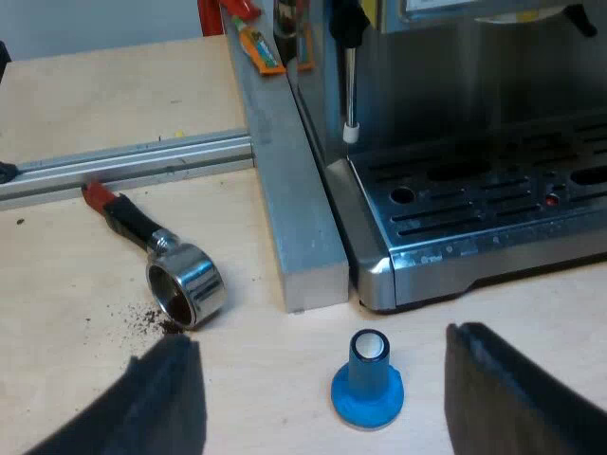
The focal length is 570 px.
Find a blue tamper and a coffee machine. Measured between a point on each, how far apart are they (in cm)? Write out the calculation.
Blue tamper: at (367, 392), depth ≈ 37.9 cm
Coffee machine: at (453, 114), depth ≈ 49.9 cm
Offset across the image ≈ 22.7 cm
Depth offset = 49.9 - 37.9 = 12.0 cm
Total distance = √(offset across the image² + depth offset²) = √(22.7² + 12.0²) = 25.7 cm
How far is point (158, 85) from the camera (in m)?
0.703
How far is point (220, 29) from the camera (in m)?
0.777
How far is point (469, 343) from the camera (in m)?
0.105
